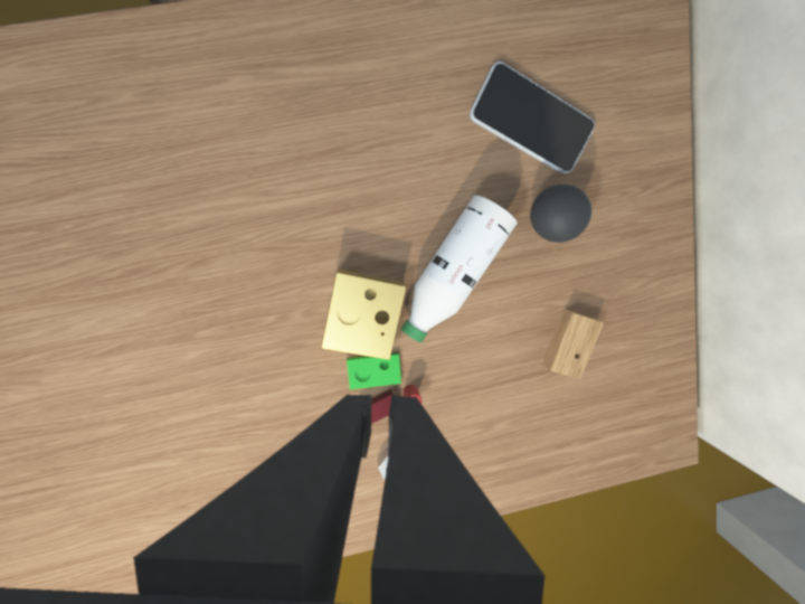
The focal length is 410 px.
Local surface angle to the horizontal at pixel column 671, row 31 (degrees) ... 0
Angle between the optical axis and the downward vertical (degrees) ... 14
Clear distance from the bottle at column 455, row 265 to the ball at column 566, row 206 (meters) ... 0.021
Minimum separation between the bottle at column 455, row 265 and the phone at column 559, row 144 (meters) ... 0.077
